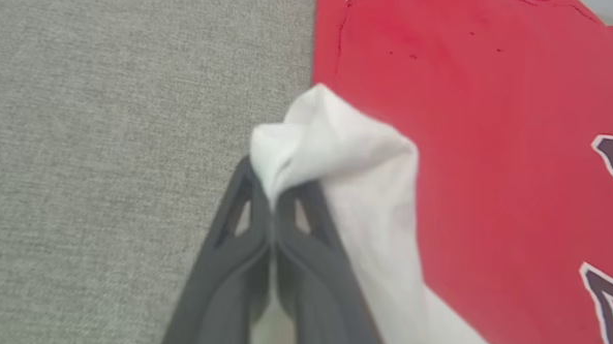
The distance from the surface at [181, 243] to the surface at [5, 261] is 49 millimeters.
Measured from the camera, the surface at [62, 148] is 166 millimeters away.
From where the picture was taken, the surface at [10, 172] is about 155 millimeters away.
In this photo, of the surface at [464, 226] and the surface at [5, 261], the more distant one is the surface at [464, 226].
distance from the surface at [62, 148] to the surface at [170, 144] is roughly 36 millimeters
